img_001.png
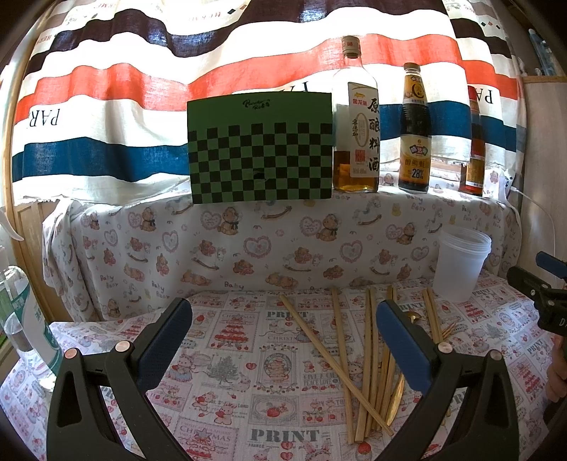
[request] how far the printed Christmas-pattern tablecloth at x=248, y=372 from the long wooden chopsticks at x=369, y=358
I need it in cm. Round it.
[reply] 12
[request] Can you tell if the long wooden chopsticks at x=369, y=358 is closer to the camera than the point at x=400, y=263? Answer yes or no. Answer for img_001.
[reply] yes
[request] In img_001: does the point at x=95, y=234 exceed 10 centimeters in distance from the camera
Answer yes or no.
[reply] yes
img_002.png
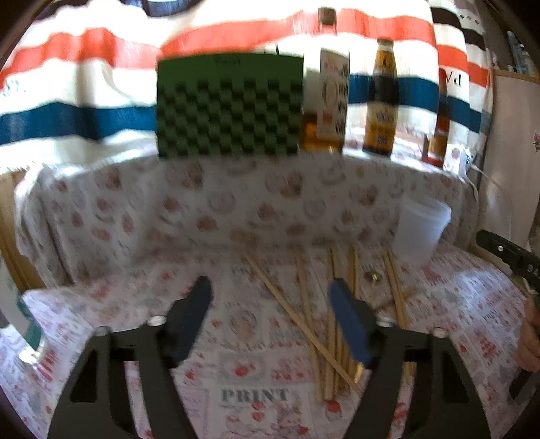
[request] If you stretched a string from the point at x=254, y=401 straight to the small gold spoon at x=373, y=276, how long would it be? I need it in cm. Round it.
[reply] 22
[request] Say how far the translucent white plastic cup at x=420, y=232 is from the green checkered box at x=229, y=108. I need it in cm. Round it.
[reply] 32
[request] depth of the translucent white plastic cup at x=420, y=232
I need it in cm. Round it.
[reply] 26
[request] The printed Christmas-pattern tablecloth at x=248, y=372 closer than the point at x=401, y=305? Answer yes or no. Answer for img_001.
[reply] yes
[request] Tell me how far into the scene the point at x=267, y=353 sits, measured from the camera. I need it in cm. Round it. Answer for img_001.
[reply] 21
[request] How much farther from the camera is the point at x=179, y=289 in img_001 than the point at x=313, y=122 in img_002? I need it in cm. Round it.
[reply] 5
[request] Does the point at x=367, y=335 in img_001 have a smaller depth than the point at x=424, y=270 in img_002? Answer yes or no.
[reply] yes
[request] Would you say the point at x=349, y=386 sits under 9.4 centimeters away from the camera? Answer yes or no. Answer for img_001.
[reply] no
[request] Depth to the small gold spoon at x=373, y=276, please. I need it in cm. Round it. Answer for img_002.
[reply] 26
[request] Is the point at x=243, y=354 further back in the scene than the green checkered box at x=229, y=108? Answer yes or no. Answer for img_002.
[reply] no
